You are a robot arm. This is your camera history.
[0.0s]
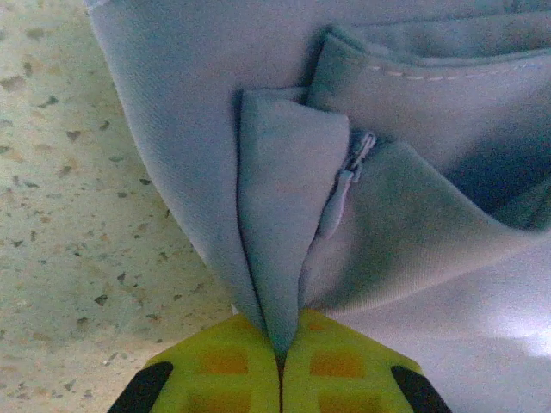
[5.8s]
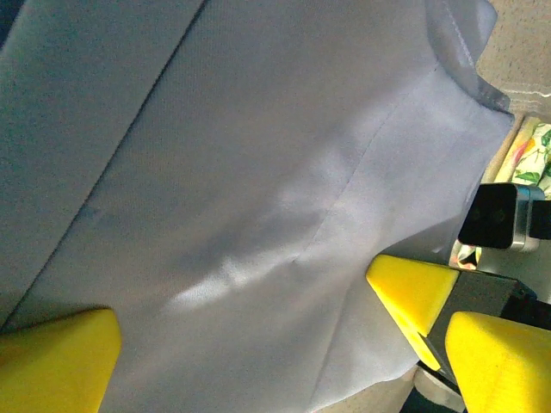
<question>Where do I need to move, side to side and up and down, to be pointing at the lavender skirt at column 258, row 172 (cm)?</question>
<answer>Shift 0.7cm left and 3.3cm up.</answer>
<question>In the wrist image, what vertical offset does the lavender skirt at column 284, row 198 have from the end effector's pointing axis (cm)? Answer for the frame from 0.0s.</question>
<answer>That's 3.9cm up, gripper frame.</answer>
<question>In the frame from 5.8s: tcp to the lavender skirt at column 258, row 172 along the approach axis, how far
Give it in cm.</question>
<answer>Roughly 3.5cm ahead of the tips.</answer>
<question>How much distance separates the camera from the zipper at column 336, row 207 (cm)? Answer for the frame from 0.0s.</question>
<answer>It's roughly 8.5cm from the lens.</answer>
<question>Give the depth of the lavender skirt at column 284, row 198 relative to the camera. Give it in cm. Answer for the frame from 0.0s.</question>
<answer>Around 7.8cm.</answer>
